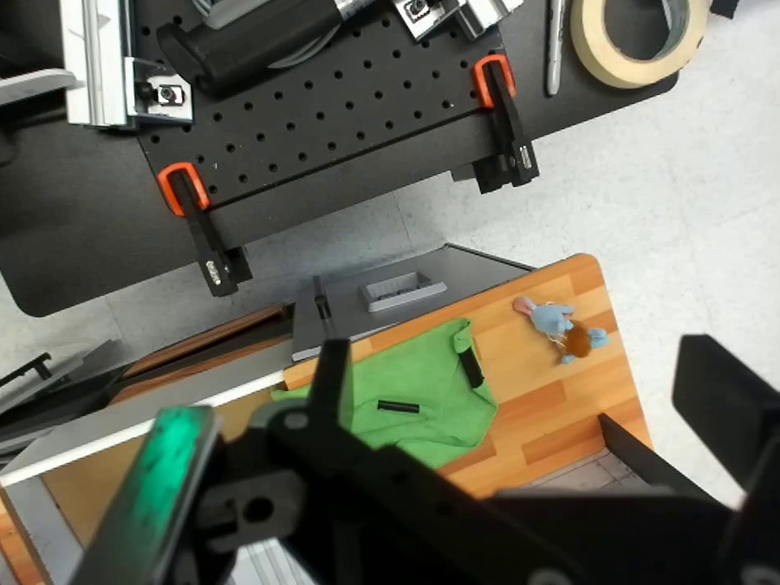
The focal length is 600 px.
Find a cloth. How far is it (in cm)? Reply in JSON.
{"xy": [413, 374], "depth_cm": 68.6}
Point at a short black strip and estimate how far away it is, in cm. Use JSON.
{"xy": [468, 356], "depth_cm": 66.7}
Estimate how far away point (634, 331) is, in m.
1.359
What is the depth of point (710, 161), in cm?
132.5
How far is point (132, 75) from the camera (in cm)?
45.0
